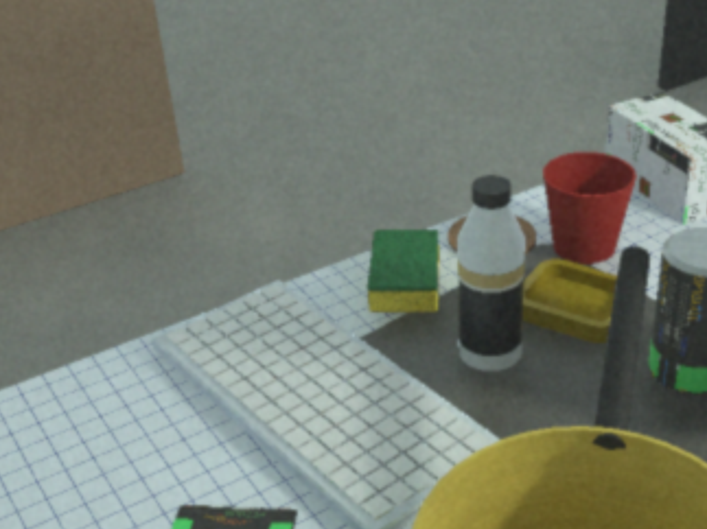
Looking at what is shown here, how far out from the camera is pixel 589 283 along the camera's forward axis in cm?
96.2

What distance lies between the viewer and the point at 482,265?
0.824 meters

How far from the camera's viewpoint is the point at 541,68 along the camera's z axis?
288.7 centimetres

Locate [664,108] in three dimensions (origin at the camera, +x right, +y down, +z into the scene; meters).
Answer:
(0.323, -0.163, 1.101)

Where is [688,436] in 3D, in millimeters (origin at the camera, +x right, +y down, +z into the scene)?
(255, 131, 798)

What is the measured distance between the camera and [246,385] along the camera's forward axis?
0.860m

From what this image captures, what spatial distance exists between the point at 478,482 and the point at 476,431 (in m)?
0.153

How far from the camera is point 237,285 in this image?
2114 mm

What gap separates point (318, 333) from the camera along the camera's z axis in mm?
911

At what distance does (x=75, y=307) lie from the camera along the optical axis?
208.8 centimetres

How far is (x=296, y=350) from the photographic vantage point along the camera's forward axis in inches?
35.22

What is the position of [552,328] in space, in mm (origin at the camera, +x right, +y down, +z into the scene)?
(172, 56, 918)

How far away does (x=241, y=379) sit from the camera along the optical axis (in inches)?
34.20
